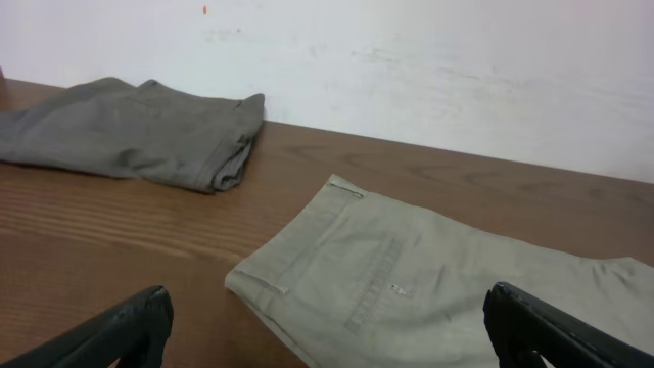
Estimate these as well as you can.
[request] depth check: the spot at pixel x=337, y=20 beyond the spot at pixel x=353, y=352?
[reply] Yes
[request] the depth at the white wall near x=410, y=61 in cm? Roughly is fine. Leave out the unit.
[reply] 54
[request] Measure the straight-line distance from the spot at pixel x=519, y=216 to the white wall near x=410, y=61. Measure in cm. Roughly is fine. Leave out the unit.
[reply] 29
[request] From this vantage point, how far off is the spot at pixel x=39, y=98 in cm? Roughly is fine. Leave out the unit.
[reply] 53
[request] distance camera the spot at pixel x=341, y=48
Measure in cm. Roughly is fine. Leave out the unit.
[reply] 53
